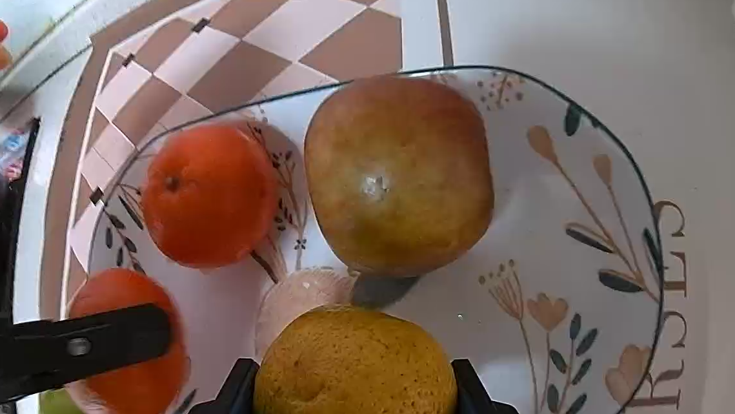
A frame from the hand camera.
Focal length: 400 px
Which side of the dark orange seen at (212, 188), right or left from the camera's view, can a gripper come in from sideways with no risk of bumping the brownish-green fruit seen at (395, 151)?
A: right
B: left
B
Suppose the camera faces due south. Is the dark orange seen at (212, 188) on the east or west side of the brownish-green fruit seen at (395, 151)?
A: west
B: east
B
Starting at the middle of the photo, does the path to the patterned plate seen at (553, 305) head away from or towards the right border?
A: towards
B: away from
A
